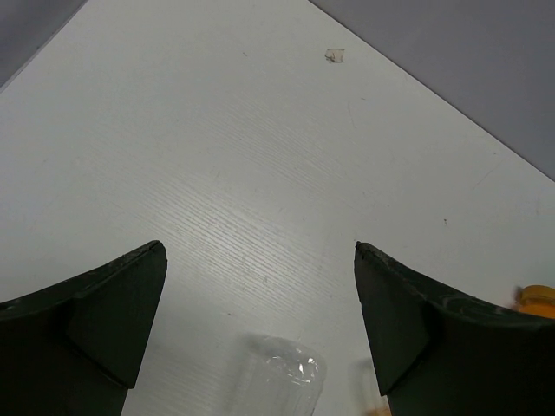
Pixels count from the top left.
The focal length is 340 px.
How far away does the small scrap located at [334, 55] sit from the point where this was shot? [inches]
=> 17.7 in
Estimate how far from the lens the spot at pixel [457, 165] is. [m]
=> 0.473 m
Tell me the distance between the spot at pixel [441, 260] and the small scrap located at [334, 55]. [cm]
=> 30.2 cm
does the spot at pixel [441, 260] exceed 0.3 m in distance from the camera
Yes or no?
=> Yes
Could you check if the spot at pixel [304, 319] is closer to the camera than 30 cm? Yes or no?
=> No
